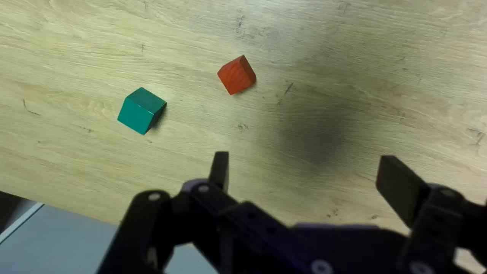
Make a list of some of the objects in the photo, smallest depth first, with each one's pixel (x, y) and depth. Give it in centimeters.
- red wooden cube: [237, 75]; 40.0 cm
- green cube: [142, 109]; 44.3 cm

